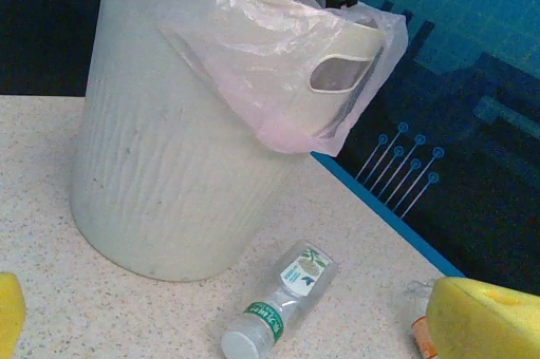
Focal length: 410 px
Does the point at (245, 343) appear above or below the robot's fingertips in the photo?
In the photo, the point at (245, 343) is below the robot's fingertips.
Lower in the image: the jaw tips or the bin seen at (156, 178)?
In the image, the jaw tips appear lower than the bin seen at (156, 178).
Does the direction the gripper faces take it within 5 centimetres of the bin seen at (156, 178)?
no
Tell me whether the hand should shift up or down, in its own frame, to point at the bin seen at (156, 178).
In the tool frame, pointing straight at the bin seen at (156, 178) requires the gripper to move down.
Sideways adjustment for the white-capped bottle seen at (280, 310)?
The off-center distance of the white-capped bottle seen at (280, 310) from the gripper centerline is 5.2 centimetres to the right.
